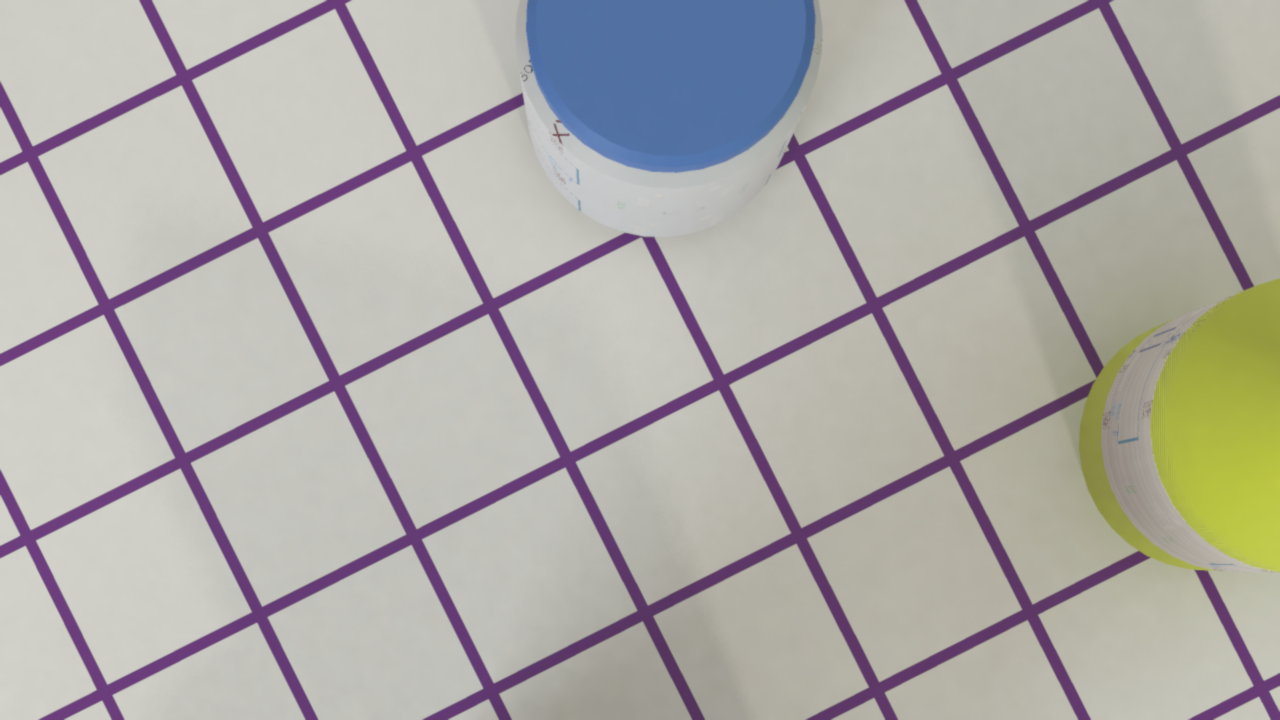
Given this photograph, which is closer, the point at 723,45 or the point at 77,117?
the point at 723,45

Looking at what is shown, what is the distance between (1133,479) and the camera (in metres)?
0.808

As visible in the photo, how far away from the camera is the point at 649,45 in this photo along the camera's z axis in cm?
74.6

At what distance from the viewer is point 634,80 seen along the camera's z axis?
2.446 feet

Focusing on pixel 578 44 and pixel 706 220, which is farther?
pixel 706 220

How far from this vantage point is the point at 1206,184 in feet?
2.922

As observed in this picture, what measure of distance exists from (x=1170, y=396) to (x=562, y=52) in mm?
139

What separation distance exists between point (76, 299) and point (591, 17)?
0.194 metres

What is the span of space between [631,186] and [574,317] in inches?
4.73

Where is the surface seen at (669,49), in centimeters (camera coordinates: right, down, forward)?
(0.6, -6.2, 74.6)

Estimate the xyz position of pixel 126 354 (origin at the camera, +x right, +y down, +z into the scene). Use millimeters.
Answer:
(-121, -1, 886)

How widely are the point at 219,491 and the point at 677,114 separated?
19.2cm

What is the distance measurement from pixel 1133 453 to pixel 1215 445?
68 millimetres

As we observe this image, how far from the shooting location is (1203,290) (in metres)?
0.889

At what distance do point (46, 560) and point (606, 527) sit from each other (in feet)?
0.433

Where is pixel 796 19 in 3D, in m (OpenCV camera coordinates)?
(0.031, -0.068, 0.747)

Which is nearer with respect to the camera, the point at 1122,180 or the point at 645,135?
the point at 645,135

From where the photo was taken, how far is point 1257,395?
2.352 feet

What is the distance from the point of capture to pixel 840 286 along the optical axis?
88.8 centimetres

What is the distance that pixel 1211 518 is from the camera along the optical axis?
0.745 metres

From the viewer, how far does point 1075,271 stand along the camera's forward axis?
2.918ft
